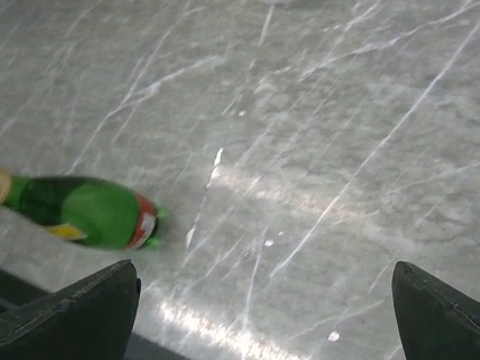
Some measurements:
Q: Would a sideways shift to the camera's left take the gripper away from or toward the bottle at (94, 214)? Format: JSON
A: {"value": "toward"}
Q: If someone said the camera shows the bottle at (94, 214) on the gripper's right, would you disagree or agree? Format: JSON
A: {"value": "disagree"}
